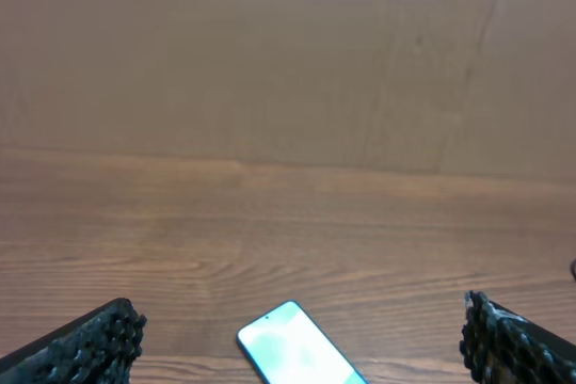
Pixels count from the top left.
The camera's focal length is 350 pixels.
the phone depth (centimeters): 33.8
Vertical direction from the tool axis to the phone in wrist view: down
lateral correction for the phone (centimeters; use signs: + is right): -1.4
